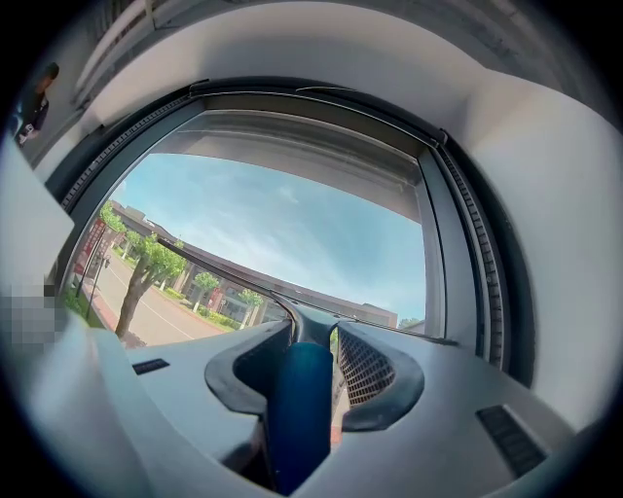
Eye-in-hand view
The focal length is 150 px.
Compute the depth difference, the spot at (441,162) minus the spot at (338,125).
Roughly -90 mm.
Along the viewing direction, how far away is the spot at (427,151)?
Close to 291 mm.
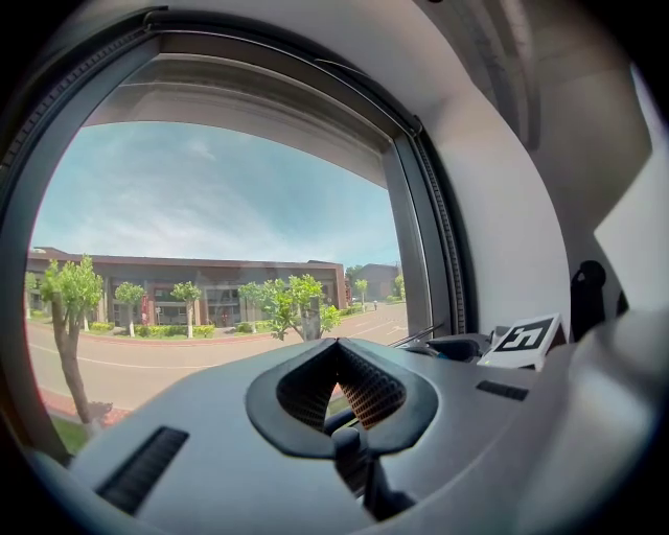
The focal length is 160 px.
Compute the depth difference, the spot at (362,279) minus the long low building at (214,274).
Roughly 162 mm.
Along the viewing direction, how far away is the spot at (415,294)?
Close to 441 mm.
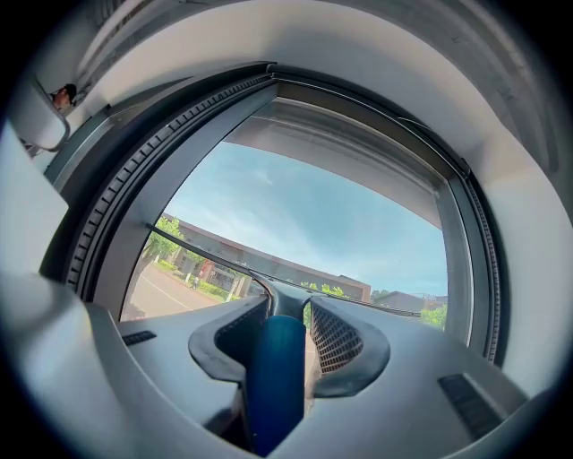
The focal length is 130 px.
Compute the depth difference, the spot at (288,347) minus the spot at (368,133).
Roughly -307 mm.
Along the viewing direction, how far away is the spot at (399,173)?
Close to 423 mm.
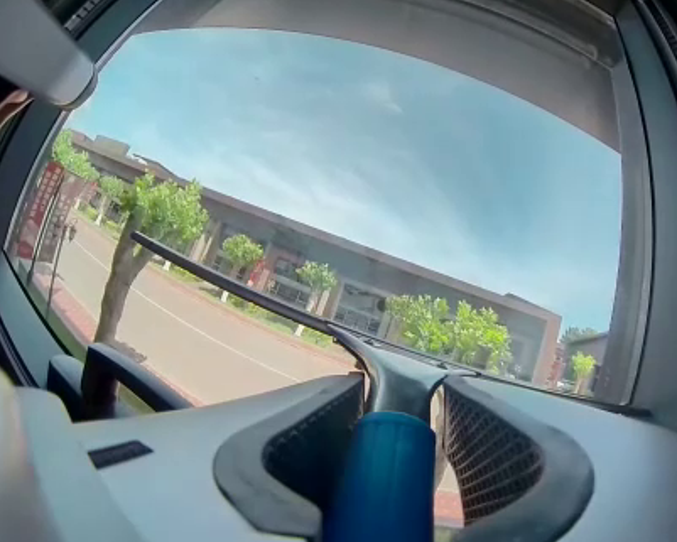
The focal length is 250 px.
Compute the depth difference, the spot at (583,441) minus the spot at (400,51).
Roughly -279 mm.
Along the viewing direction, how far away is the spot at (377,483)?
Close to 67 mm.
